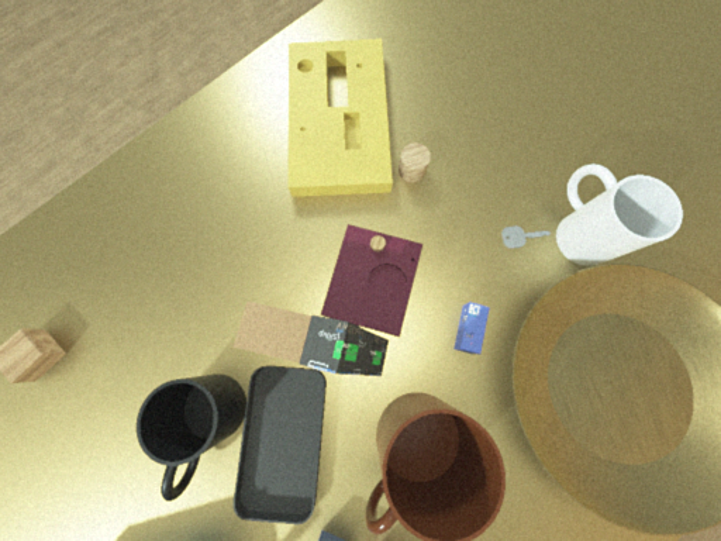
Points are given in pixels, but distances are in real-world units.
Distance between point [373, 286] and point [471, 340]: 122 millimeters
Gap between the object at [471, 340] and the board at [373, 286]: 62 millimeters
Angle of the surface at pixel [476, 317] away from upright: 89°
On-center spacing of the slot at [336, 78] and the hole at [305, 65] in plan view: 46 millimeters
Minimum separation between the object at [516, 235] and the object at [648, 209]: 9 millimeters
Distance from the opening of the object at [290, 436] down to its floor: 17 millimeters
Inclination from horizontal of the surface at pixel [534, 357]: 26°
